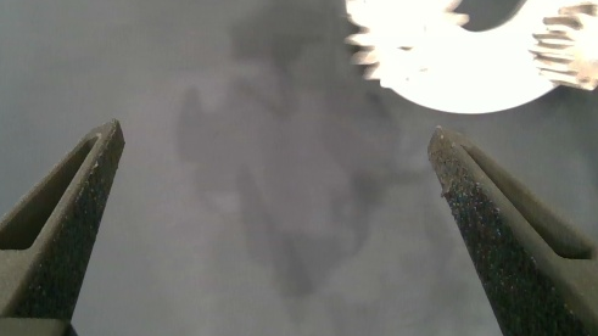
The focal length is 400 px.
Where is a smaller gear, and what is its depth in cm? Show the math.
Position in the image: (582, 50)
Endpoints: (582, 4), (582, 88)
Size in pixels = 88 - 4 = 84 px
Real size ≈ 4.1 cm
Depth = focal length × real size / size in pixels = 400 × 4.1 / 84 = 19.5 cm
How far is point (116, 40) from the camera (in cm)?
23.0
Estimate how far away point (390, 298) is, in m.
0.27
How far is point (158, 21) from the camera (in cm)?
22.6
